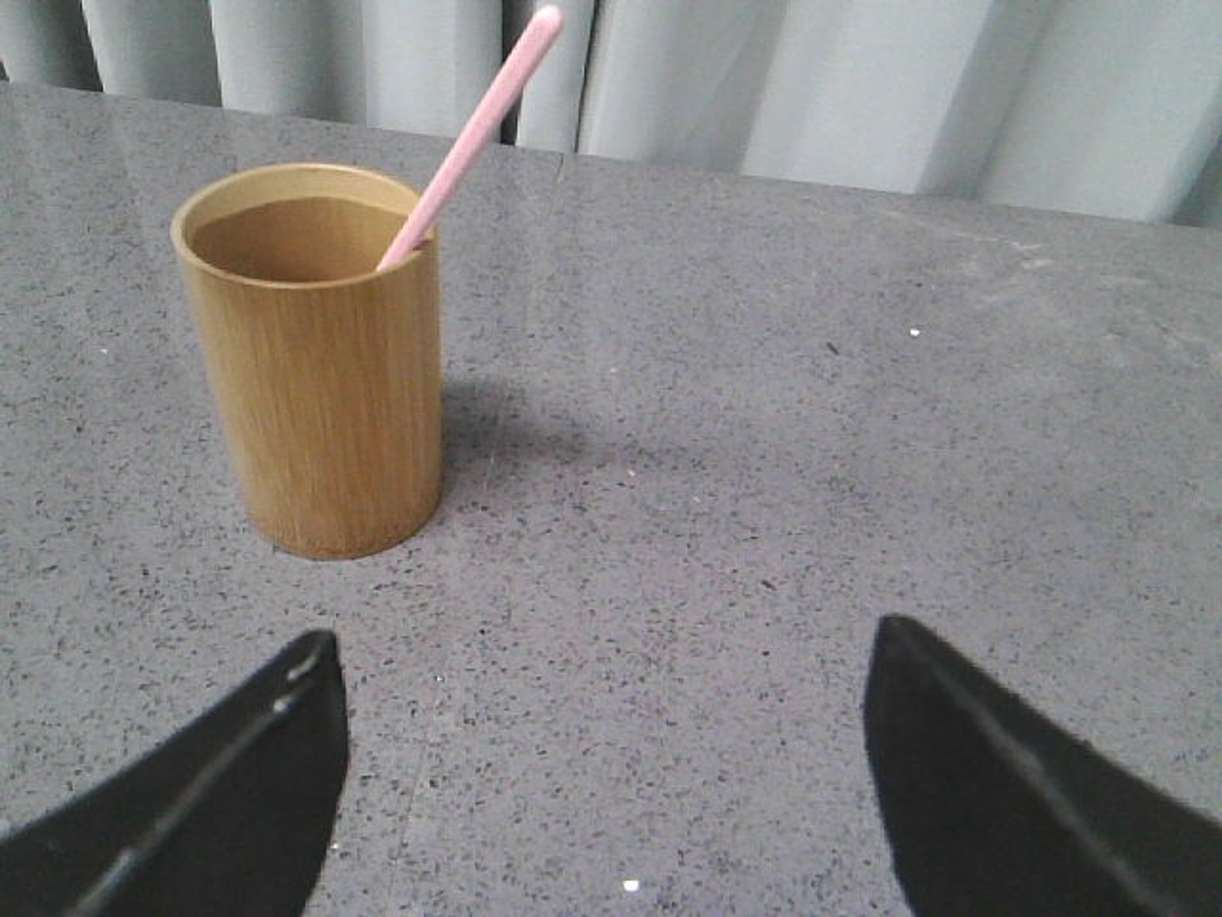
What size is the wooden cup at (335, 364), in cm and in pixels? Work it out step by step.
True size ≈ 14.6 cm
Edge pixels: (285, 165), (382, 548)
Size in pixels = √((382 − 285)² + (548 − 165)²) = 395 px
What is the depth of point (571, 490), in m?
0.411
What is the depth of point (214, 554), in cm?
36.5
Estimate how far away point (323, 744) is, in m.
0.101
